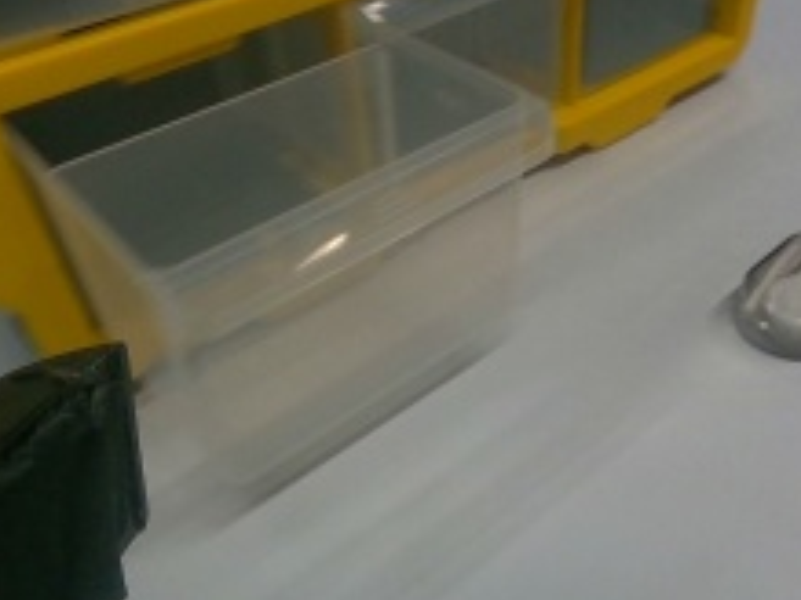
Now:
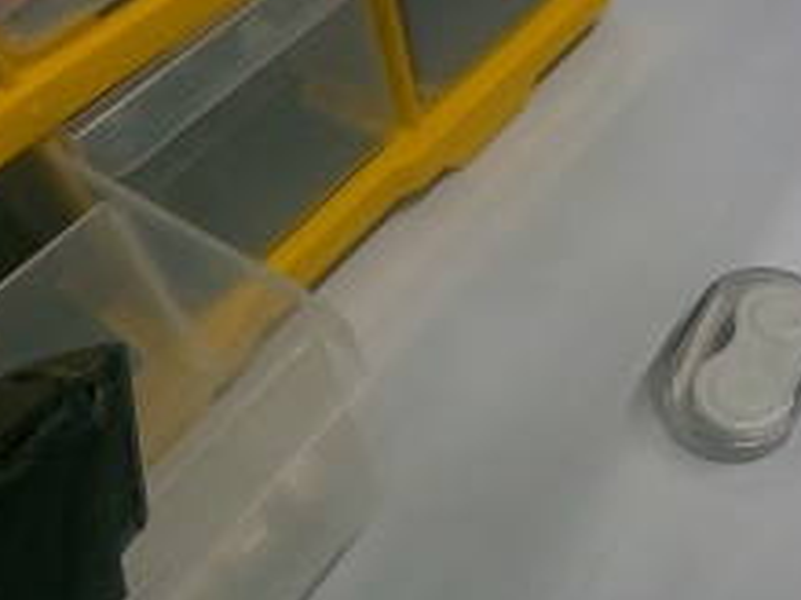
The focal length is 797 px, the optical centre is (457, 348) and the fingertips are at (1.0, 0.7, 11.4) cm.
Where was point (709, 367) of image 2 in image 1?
[781, 284]
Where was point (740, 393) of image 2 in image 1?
out of view
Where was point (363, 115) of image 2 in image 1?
[537, 81]
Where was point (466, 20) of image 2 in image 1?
[627, 35]
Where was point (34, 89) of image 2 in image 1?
out of view
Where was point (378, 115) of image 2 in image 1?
[547, 86]
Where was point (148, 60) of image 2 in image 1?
out of view
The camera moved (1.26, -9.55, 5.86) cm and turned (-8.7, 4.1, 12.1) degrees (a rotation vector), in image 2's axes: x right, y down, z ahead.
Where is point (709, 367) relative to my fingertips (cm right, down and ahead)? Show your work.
Same point in image 1: (781, 284)
Lens distortion: small
Corrected for the turn = (781, 284) rotated by (8.7, -4.1, -12.1) degrees = (692, 102)
Parallax in y = 102 - 367 = -265 px
Pixels from centre = 102 - 348 = -246 px
Depth = (focal length * move down - pixels from centre * move ahead) / parallax = (797 * (-9.55) - (-246) * 5.86) / (-265) = (-7611.35 - (-1441.56)) / (-265) = -6169.79 / (-265) = 23.3 cm
Right of the camera = (x - centre x) * depth / focal length = (709 - 457) * 23.3 / 797 = 7.4 cm
Down from the camera = (y - centre y) * depth / focal length = (367 - 348) * 23.3 / 797 = 0.6 cm
Offset = (right, down, depth) - fingertips = (7.4, 0.6, 23.3) - (1.0, 0.7, 11.4) = (6.4, -0.1, 11.9) cm
If I closed now, would that point be between the fingertips? no
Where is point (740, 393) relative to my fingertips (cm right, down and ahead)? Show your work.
Same point in image 1: out of view, so can't triangulate
Depth by eye ≈ 22.5 cm
Right of the camera = (x - centre x) * depth / focal length = (740 - 457) * 22.5 / 797 = 8.0 cm
Down from the camera = (y - centre y) * depth / focal length = (393 - 348) * 22.5 / 797 = 1.3 cm
Offset = (right, down, depth) - fingertips = (8.0, 1.3, 22.5) - (1.0, 0.7, 11.4) = (7.0, 0.6, 11.1) cm
If I closed now, would that point be between the fingertips? no
